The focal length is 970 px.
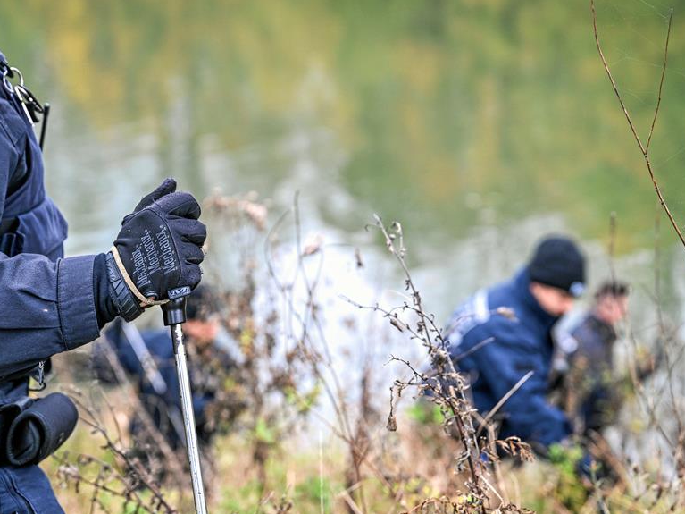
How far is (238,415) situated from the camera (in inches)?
177

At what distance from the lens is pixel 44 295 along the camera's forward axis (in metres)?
1.80

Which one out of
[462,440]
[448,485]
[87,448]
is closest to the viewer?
[462,440]

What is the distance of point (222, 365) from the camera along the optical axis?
447 centimetres

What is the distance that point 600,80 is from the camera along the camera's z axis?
16.9 metres

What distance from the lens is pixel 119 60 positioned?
19164mm

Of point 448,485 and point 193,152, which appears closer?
point 448,485

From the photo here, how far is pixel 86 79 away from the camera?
17.8m

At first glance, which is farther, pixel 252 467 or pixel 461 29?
pixel 461 29

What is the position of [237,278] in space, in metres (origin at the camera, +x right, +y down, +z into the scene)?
(-0.61, 0.12, 5.60)

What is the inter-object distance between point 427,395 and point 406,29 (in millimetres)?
20203

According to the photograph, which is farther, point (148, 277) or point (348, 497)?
point (348, 497)

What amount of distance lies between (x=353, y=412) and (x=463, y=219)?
7355 millimetres

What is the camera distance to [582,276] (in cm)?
535

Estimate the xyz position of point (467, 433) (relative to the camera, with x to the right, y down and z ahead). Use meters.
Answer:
(0.28, 0.39, 2.13)

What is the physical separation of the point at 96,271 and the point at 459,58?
18039 mm

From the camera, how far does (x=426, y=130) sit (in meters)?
15.4

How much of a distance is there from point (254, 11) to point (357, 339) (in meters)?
19.3

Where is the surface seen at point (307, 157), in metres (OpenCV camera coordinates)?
(-0.49, -1.40, 13.66)

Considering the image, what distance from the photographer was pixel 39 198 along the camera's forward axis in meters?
2.18

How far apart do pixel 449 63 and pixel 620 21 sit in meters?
16.9

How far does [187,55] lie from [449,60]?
5.28m

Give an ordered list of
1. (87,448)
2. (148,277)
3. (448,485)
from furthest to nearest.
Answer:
(87,448) > (448,485) > (148,277)
